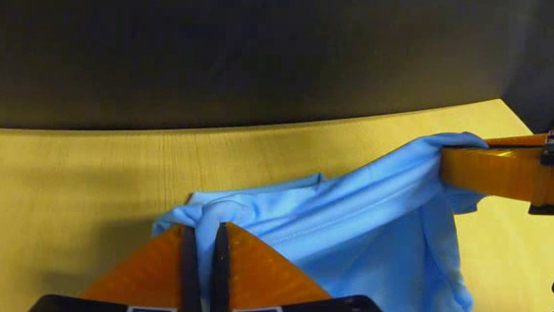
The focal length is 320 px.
Work out how far the surface at (x=28, y=281) is from the camera's viewpoint. (in mm) No need to be exact. Just the number.
198
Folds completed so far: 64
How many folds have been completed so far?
64 folds
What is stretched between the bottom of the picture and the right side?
A piece of light blue cloth
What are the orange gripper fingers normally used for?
Gripping and holding things
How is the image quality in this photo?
The picture is somewhat soft and grainy, with the upper part much darker than the lower part.
